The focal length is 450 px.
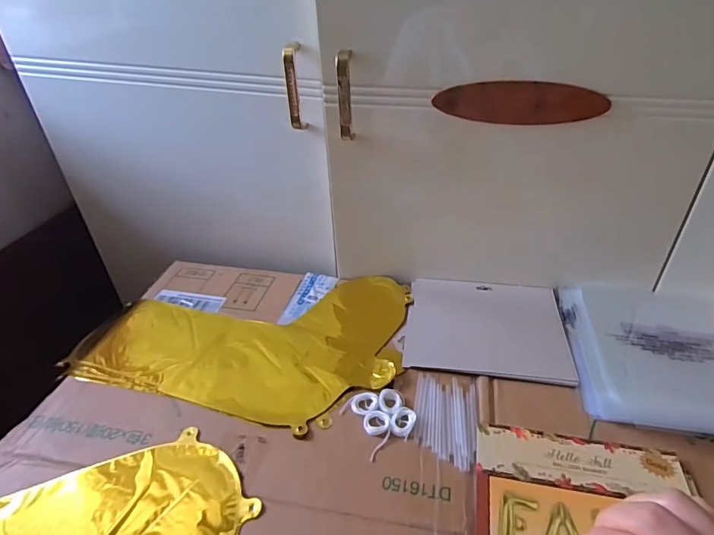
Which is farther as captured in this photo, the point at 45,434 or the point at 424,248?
the point at 424,248

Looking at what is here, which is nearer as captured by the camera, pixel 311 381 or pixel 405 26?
pixel 311 381

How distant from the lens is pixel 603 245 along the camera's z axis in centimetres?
60.8

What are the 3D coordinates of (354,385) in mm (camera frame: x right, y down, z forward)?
(-1, 136, 529)

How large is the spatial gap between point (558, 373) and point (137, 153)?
77.2 centimetres

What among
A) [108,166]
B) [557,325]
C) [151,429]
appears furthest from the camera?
[108,166]

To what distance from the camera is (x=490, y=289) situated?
0.646m

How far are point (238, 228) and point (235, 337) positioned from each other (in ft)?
1.437

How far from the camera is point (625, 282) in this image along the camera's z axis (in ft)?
2.048

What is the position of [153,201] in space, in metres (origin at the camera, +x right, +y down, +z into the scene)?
(-0.393, -0.131, 0.900)

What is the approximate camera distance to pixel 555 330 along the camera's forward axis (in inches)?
22.83

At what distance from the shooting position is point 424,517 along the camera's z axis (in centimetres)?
41.2

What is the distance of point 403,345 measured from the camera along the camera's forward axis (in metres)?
0.573

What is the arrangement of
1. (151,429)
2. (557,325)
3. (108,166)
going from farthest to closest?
(108,166) → (557,325) → (151,429)

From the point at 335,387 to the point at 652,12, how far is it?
0.628 m

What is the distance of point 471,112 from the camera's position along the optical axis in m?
0.501

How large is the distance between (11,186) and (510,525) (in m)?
1.105

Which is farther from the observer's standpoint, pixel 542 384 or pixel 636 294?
pixel 636 294

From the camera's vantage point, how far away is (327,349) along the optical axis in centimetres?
57.5

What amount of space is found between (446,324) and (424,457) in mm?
190

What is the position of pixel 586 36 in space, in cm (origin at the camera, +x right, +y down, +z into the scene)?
(33.6, -33.7, 60.6)

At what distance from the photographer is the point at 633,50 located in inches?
22.39

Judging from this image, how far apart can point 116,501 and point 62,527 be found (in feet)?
0.138
